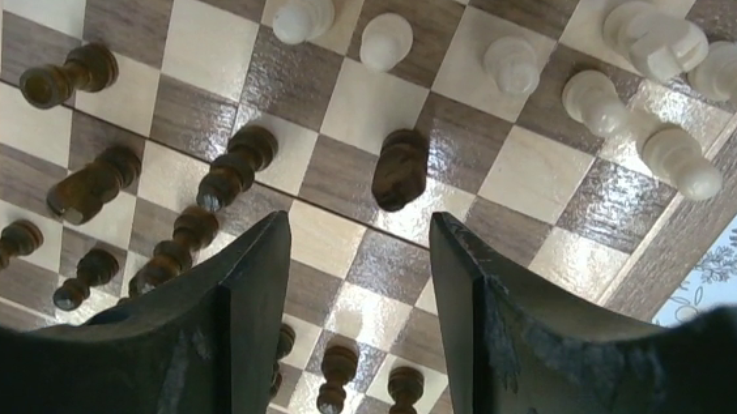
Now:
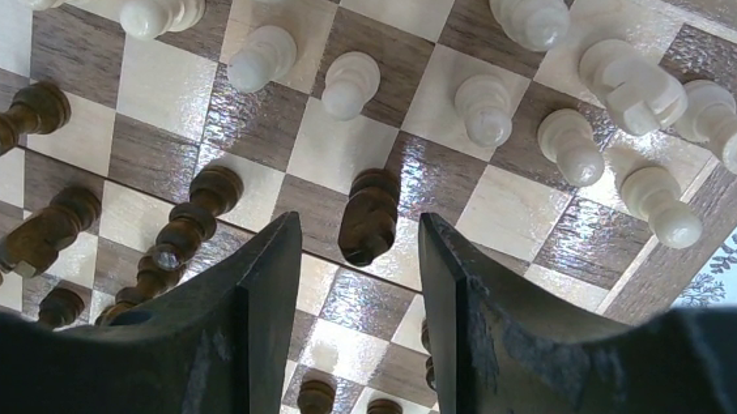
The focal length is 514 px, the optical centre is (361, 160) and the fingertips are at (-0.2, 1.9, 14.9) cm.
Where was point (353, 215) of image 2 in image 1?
[386, 165]
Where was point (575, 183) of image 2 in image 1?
[600, 135]
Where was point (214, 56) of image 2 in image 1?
[257, 18]
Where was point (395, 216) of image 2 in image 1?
[425, 169]
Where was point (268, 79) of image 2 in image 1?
[308, 36]
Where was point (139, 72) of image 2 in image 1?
[184, 34]
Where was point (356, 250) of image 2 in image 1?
[390, 193]
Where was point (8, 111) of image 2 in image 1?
[63, 66]
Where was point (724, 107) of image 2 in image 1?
out of view
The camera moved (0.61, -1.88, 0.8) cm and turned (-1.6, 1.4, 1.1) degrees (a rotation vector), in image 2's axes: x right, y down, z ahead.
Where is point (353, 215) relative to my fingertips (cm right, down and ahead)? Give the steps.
Same point in image 1: (386, 165)
Lens distortion: small
With the camera's turn undone = (386, 165) rotated by (1.6, -1.4, -1.1) degrees = (373, 150)
Shift in y = 150 - 215 = -65 px
Pixels from centre = 150 - 160 = -10 px
Depth = (focal length * move down - pixels from centre * move ahead) / shift = (514 * (-1.88) - (-10) * 0.8) / (-65) = (-966.32 - (-8)) / (-65) = -958.32 / (-65) = 14.7 cm
Right of the camera = (x - centre x) * depth / focal length = (353 - 361) * 14.7 / 514 = -0.2 cm
Down from the camera = (y - centre y) * depth / focal length = (215 - 160) * 14.7 / 514 = 1.6 cm
Offset = (right, down, depth) - fingertips = (-0.2, 1.6, 14.7) - (-0.2, 1.9, 14.9) = (0.0, -0.3, -0.2) cm
Would the fingertips close on that exact spot? yes
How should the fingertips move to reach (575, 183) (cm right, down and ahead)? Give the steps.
Same point in image 1: (600, 135)
Lens distortion: small
With the camera's turn undone = (600, 135) rotated by (1.6, -1.4, -1.1) degrees = (585, 117)
Shift in y = 117 - 183 = -66 px
Pixels from centre = 117 - 160 = -43 px
Depth = (focal length * move down - pixels from centre * move ahead) / shift = (514 * (-1.88) - (-43) * 0.8) / (-66) = (-966.32 - (-34.4)) / (-66) = -931.92 / (-66) = 14.1 cm
Right of the camera = (x - centre x) * depth / focal length = (575 - 361) * 14.1 / 514 = 5.9 cm
Down from the camera = (y - centre y) * depth / focal length = (183 - 160) * 14.1 / 514 = 0.6 cm
Offset = (right, down, depth) - fingertips = (5.9, 0.6, 14.1) - (-0.2, 1.9, 14.9) = (6.1, -1.3, -0.8) cm
Would the fingertips close on that exact spot? no
